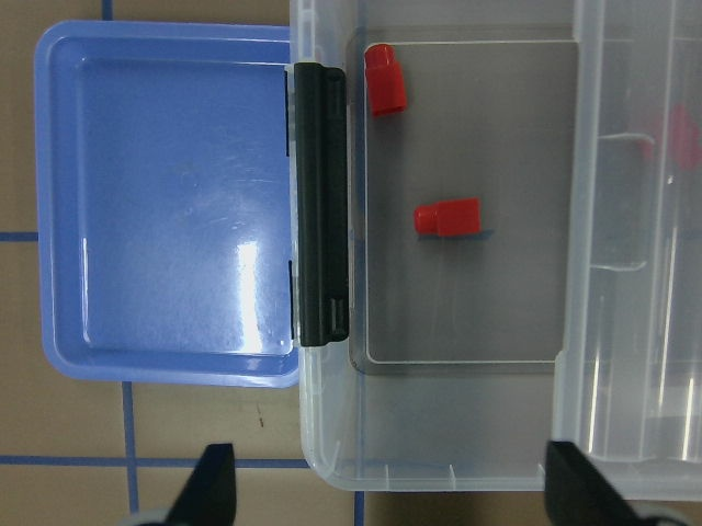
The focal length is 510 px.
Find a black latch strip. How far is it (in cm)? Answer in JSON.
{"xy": [320, 87], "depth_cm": 31.2}
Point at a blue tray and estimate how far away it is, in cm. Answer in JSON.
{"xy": [165, 185], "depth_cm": 49.1}
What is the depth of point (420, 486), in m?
0.340
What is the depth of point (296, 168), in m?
0.318
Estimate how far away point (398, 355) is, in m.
0.506
